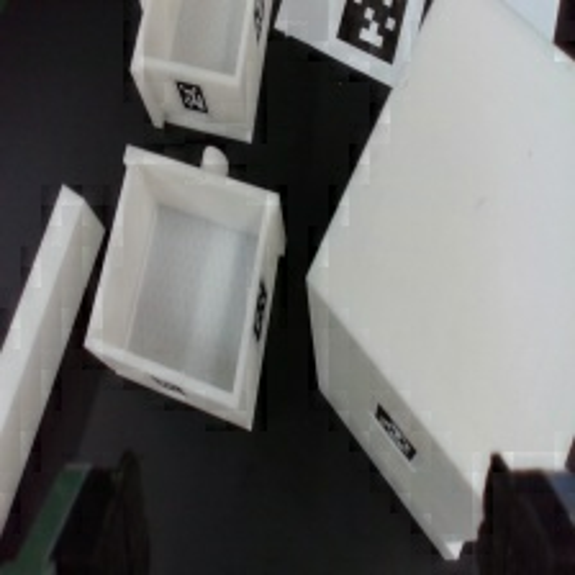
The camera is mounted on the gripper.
* **pixel x=347, y=381 observed depth:** 8.2 in
* **camera-to-pixel x=101, y=98 distance:** 13.8 in
* **true distance pixel x=101, y=98 to pixel x=347, y=381:** 10.5 in
* **pixel x=209, y=134 distance from viewpoint:** 13.0 in
